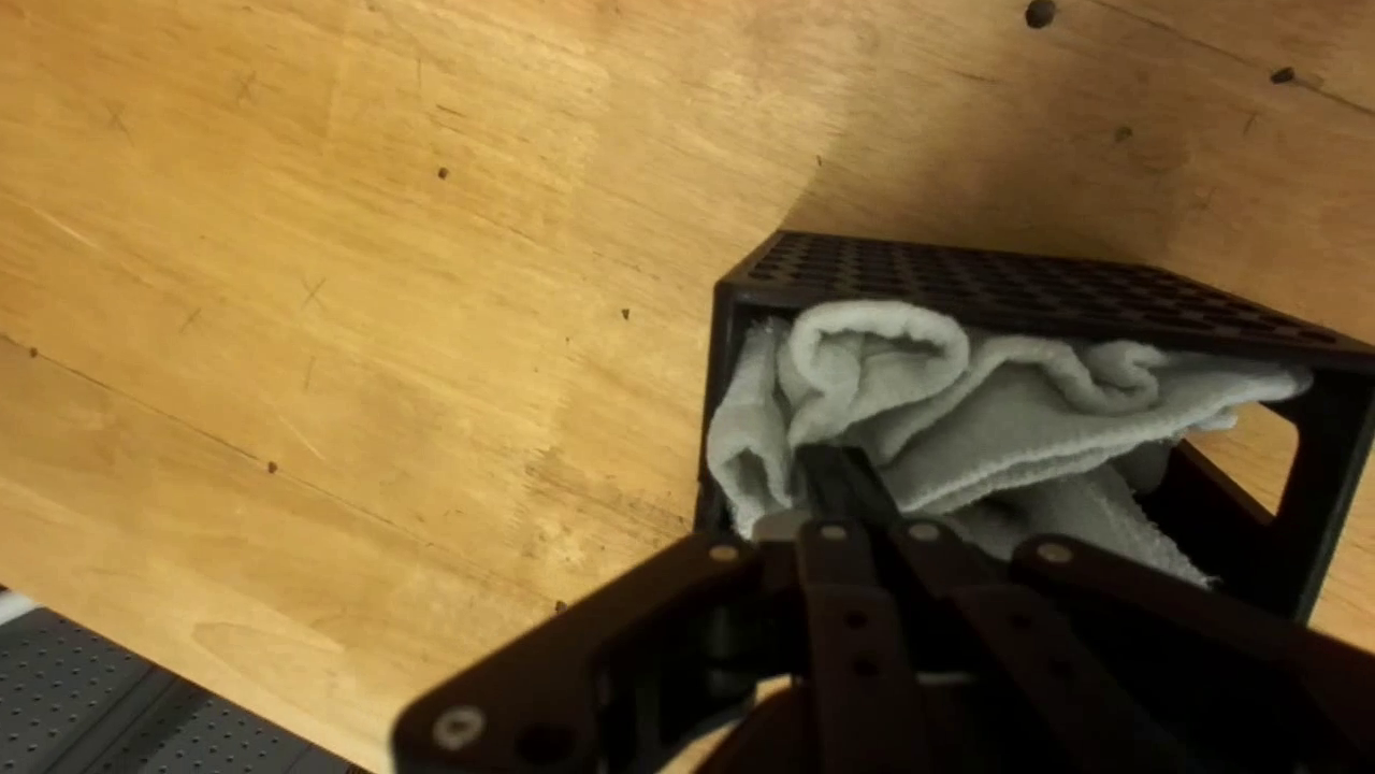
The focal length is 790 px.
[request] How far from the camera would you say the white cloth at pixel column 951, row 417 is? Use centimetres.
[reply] 18.0 cm
